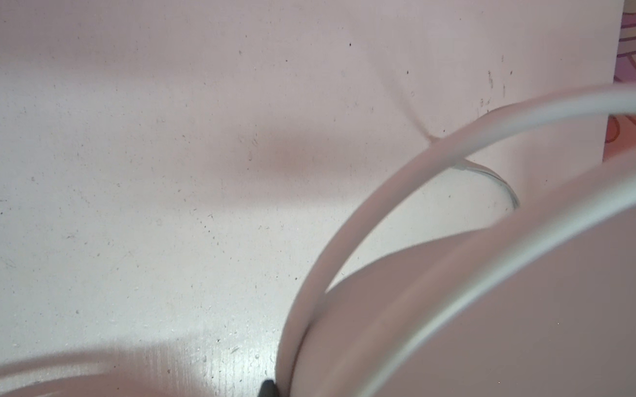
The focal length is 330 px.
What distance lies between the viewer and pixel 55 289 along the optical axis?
16.4 cm

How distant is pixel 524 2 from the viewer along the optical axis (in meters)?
0.39

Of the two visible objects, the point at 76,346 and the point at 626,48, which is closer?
the point at 76,346

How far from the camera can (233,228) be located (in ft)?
0.72

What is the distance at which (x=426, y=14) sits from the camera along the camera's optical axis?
1.005 feet

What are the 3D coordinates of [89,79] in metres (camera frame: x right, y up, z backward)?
(-0.124, 0.060, -0.168)

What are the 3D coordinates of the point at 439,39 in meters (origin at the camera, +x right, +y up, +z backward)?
(0.108, 0.134, -0.318)

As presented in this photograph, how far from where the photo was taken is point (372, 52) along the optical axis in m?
0.28

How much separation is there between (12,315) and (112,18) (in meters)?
0.16

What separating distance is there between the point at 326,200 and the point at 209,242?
0.10 meters

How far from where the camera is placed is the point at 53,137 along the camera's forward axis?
0.16 m

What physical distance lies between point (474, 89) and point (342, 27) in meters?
0.17

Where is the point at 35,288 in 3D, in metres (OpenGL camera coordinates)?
(-0.153, -0.045, -0.159)

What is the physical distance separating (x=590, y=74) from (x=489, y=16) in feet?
0.78

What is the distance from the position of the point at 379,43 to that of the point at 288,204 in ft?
0.48

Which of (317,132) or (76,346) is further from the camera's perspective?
(317,132)

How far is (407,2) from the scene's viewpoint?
29.2cm

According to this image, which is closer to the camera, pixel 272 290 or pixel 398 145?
pixel 272 290

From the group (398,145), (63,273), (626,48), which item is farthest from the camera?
(626,48)

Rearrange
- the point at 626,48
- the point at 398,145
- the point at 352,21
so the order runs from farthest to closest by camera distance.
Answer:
1. the point at 626,48
2. the point at 398,145
3. the point at 352,21

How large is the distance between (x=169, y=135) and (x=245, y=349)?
0.495 feet

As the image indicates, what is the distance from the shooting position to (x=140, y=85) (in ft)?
0.60

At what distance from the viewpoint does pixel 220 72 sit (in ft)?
0.68
